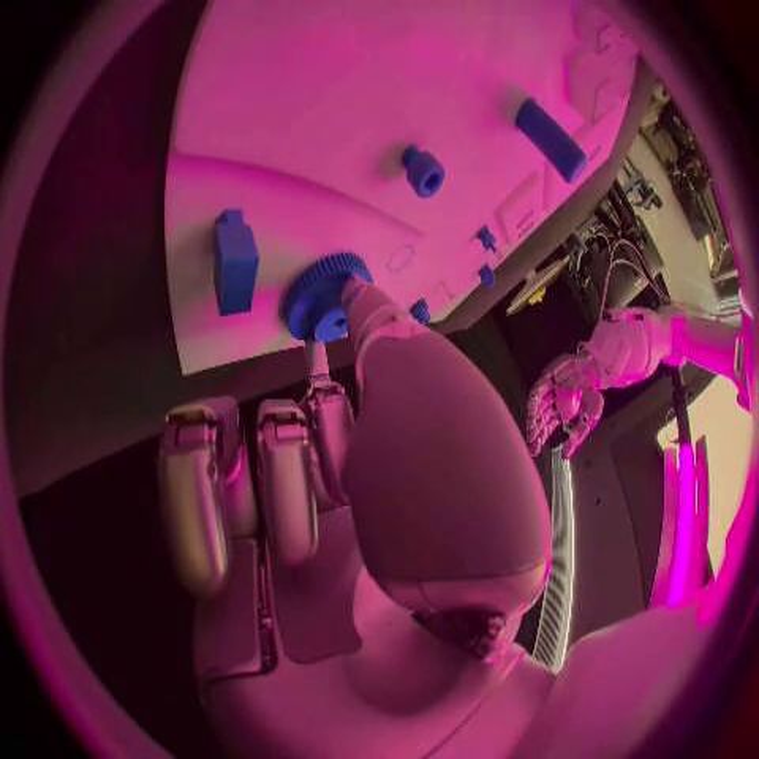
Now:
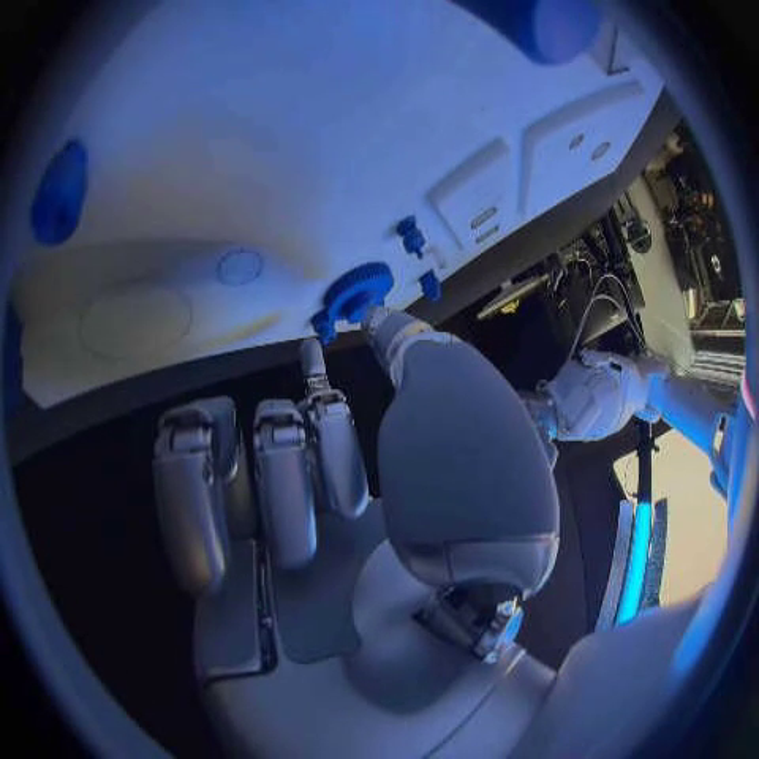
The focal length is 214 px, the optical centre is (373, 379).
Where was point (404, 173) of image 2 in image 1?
[489, 199]
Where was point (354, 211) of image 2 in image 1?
[462, 223]
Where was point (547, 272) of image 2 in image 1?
[568, 254]
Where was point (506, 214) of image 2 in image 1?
[538, 213]
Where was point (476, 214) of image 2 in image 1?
[521, 217]
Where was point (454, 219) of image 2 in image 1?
[509, 223]
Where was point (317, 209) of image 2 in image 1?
[448, 222]
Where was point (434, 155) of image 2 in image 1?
[504, 187]
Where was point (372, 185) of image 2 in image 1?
[475, 208]
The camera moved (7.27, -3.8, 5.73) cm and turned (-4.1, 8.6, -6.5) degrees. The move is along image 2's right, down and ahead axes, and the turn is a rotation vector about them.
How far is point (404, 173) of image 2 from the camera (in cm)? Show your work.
In image 1: (489, 199)
Lens distortion: too large to triangulate
Depth ~ 8.4 cm
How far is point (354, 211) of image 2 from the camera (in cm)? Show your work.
In image 1: (462, 223)
Lens distortion: too large to triangulate
Depth ~ 9.6 cm
